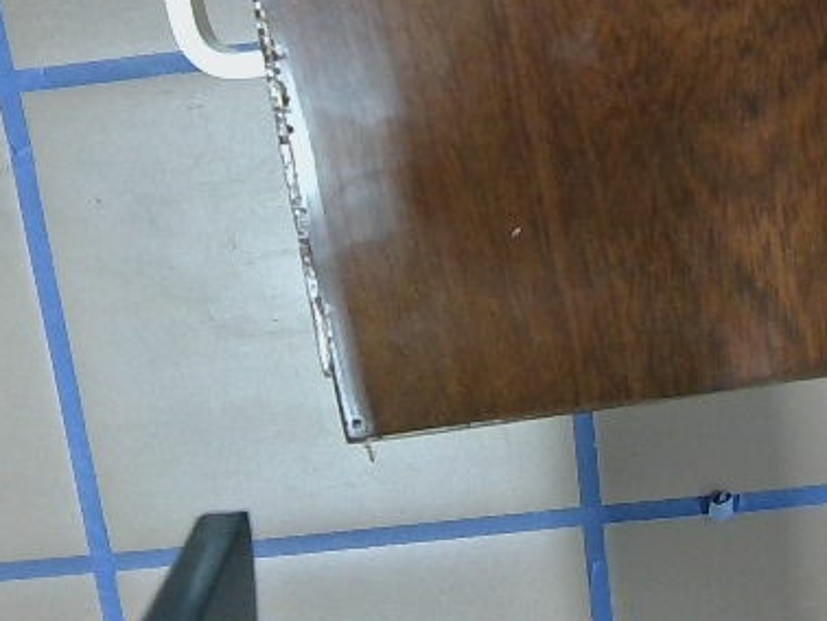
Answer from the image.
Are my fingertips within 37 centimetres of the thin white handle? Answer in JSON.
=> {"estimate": true}
